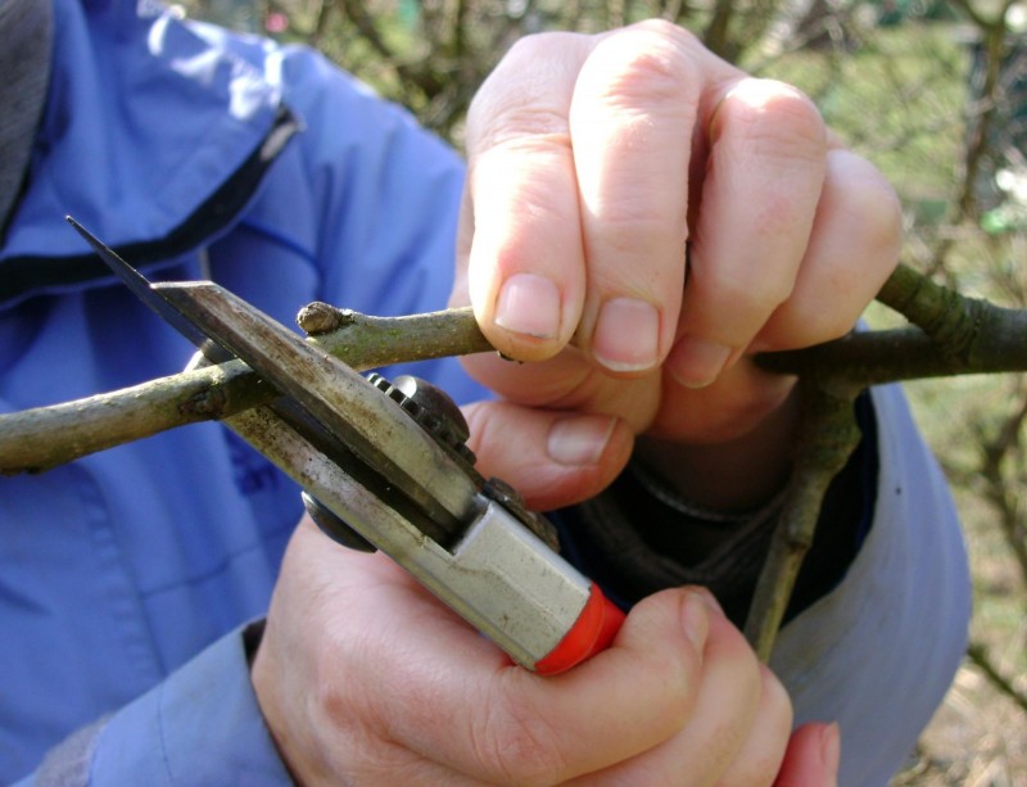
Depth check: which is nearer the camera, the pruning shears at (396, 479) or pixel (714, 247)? the pruning shears at (396, 479)
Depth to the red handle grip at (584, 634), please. 28.0 centimetres
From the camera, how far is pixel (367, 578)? 31.5 centimetres
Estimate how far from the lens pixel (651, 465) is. 39.7 centimetres
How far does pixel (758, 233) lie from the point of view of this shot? 30.3 centimetres
